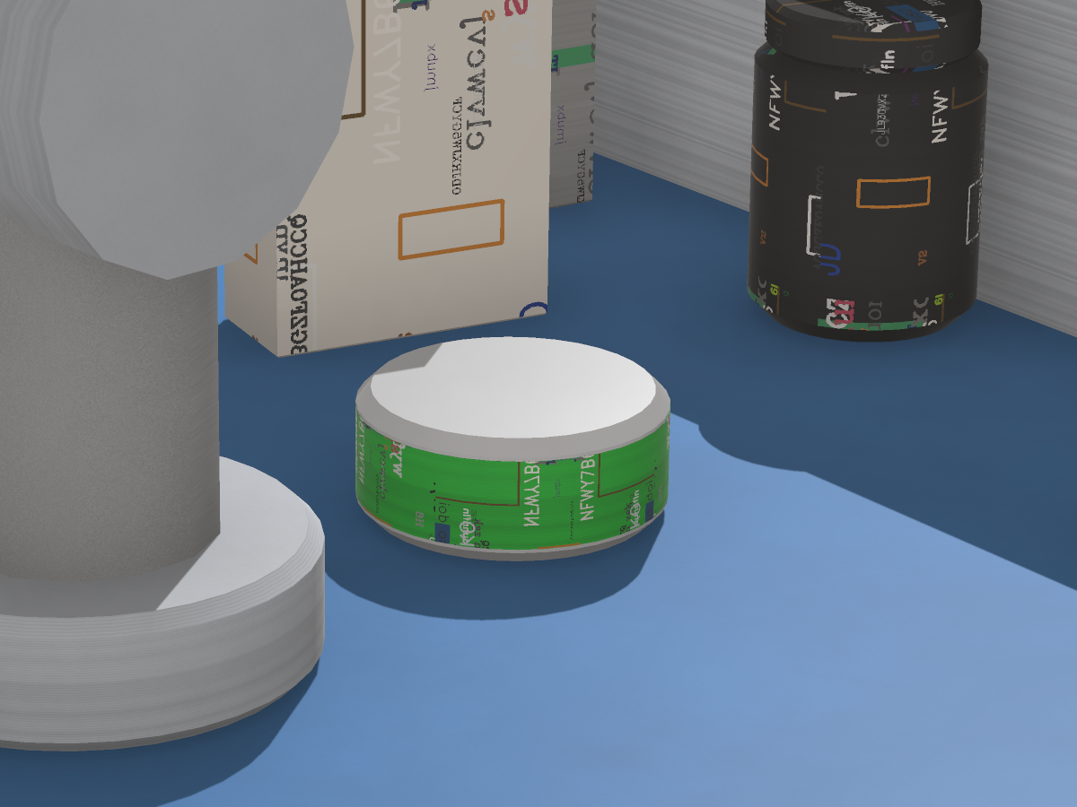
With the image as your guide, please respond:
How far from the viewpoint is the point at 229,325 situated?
1383mm

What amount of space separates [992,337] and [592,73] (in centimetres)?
17.7

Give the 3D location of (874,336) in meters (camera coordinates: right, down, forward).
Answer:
(0.100, -0.020, 1.373)

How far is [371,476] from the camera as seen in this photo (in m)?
1.228

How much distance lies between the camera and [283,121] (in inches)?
42.75

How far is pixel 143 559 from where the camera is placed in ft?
3.655

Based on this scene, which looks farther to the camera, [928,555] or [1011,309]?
[1011,309]

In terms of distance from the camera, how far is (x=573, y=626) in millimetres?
1177

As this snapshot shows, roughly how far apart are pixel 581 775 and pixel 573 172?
427 millimetres

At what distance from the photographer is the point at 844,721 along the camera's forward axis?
44.30 inches

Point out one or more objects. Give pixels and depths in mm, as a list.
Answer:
- can [512, 448]: 1202 mm

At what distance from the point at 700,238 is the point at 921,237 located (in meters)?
0.119

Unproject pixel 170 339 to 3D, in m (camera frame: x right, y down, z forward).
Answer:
(-0.088, -0.015, 1.101)

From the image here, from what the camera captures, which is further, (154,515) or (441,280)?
(441,280)

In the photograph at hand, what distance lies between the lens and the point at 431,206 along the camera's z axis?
1.363 metres

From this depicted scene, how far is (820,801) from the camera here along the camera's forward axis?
3.555 ft

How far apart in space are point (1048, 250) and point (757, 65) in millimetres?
105

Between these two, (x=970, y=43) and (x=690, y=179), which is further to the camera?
(x=690, y=179)
